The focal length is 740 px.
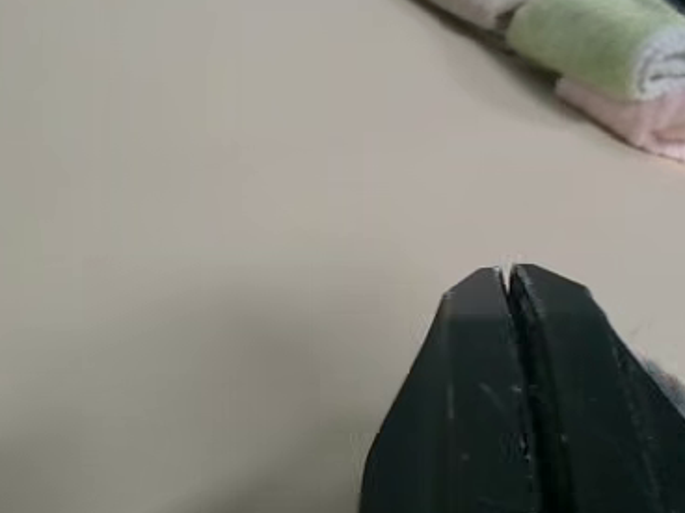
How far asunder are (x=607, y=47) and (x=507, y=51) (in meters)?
0.100

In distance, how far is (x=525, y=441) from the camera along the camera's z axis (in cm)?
6.2

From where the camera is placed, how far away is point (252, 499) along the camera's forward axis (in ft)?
0.531

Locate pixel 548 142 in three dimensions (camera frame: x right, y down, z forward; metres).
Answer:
(0.124, -0.069, 0.427)

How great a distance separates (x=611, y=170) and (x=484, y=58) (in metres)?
0.135

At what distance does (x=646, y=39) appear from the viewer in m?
0.450

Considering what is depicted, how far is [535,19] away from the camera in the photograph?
500 millimetres

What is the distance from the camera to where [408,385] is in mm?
74

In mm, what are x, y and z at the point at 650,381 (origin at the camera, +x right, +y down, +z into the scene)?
(30, 12, 69)

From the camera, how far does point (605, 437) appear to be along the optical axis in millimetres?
62

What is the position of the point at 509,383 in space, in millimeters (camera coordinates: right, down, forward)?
(16, 12, 68)

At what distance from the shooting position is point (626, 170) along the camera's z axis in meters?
0.445

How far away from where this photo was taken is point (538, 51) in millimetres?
499

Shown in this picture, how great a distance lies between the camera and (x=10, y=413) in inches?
6.19
